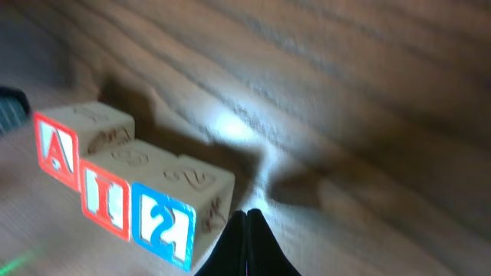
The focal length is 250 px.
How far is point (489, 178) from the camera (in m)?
0.072
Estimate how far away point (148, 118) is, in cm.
12.2
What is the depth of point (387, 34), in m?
0.073
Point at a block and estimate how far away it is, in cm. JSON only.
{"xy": [82, 129], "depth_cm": 10.3}
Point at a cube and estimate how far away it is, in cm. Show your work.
Pixel: (121, 165)
Opposite edges: (93, 220), (140, 140)
Span in pixels = sqrt((140 - 93)^2 + (220 - 140)^2) = 93 px
Real span ≈ 4.0 cm
Depth = focal length * real span / span in pixels = 250 * 4.0 / 93 = 10.8 cm
